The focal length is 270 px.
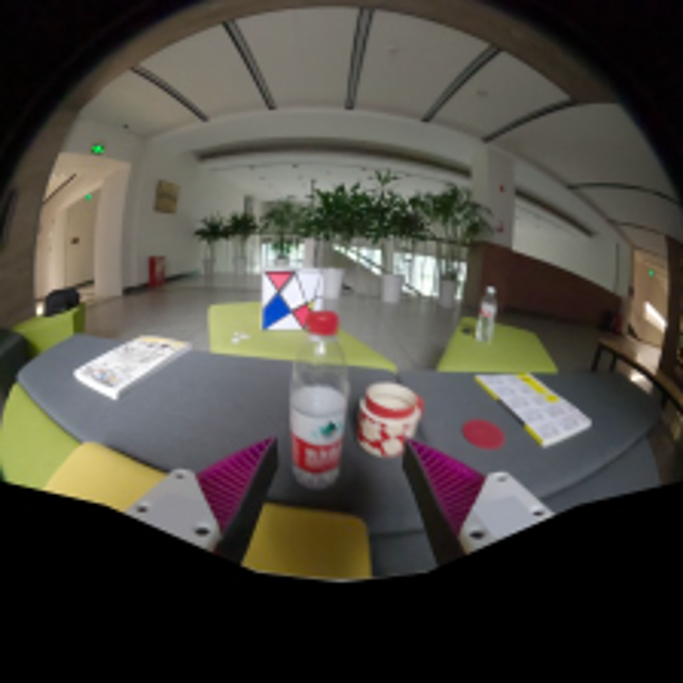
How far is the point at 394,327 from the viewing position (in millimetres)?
2659

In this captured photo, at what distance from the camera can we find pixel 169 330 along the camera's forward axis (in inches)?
82.66

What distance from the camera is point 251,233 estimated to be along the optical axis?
5.509 m

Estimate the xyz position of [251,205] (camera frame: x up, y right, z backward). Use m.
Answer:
(4.073, -2.735, -7.004)

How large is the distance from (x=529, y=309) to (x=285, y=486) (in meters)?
5.485

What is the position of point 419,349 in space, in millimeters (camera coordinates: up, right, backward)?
(-69, 627, -2111)

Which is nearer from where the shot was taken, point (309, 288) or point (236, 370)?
point (236, 370)

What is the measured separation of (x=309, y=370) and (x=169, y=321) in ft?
8.914

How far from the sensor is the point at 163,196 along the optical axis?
378.5 cm

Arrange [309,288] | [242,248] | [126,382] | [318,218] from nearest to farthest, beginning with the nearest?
1. [126,382]
2. [309,288]
3. [318,218]
4. [242,248]

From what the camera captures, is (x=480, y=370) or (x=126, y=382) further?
(x=480, y=370)

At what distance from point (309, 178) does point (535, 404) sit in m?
7.733

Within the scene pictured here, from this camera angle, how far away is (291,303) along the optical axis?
89.5cm

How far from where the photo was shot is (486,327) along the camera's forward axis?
99.9 centimetres

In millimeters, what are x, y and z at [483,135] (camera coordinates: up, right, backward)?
(3255, 2244, -2759)

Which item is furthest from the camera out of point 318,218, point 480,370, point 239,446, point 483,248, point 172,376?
point 483,248

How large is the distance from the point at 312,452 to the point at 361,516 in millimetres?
103

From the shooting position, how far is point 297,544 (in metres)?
0.199

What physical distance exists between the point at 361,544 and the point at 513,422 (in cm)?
43.9

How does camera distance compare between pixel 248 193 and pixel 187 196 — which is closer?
pixel 187 196

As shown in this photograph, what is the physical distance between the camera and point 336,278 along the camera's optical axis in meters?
3.612

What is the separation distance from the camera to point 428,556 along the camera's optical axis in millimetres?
208

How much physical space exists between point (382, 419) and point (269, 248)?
6188mm
